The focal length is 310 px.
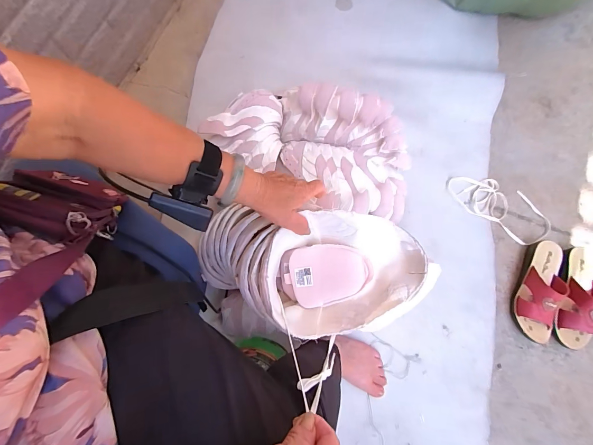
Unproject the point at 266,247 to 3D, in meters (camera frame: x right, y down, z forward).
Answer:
(-0.040, 0.033, 0.400)

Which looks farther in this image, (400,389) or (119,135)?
(400,389)

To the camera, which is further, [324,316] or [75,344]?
[324,316]

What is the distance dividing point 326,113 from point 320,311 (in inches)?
16.27

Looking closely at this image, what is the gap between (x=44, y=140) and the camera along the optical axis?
0.820ft

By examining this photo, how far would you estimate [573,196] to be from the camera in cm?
76.8

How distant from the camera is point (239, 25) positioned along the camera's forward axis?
83.1cm

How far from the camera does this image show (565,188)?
2.533ft

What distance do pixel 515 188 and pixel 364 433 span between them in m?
0.676

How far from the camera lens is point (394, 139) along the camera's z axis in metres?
0.621

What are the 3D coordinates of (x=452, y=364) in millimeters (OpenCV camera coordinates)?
(337, 309, 663)

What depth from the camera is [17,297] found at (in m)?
0.182

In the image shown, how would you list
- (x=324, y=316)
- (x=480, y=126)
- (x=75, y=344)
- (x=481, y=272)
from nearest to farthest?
(x=75, y=344) < (x=324, y=316) < (x=481, y=272) < (x=480, y=126)

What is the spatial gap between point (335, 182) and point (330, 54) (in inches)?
17.04

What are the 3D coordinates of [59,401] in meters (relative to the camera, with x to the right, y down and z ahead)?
(-0.178, 0.135, 0.230)

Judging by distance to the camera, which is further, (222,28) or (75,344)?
(222,28)

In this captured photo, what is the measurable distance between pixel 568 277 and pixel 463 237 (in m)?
0.242

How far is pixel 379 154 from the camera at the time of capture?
655 millimetres

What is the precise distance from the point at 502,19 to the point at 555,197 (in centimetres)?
51.6

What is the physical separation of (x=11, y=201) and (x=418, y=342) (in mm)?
729

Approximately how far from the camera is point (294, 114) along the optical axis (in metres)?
0.657

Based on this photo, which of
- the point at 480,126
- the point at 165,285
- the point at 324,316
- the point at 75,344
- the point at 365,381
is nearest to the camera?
the point at 75,344

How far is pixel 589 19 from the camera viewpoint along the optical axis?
2.880 feet
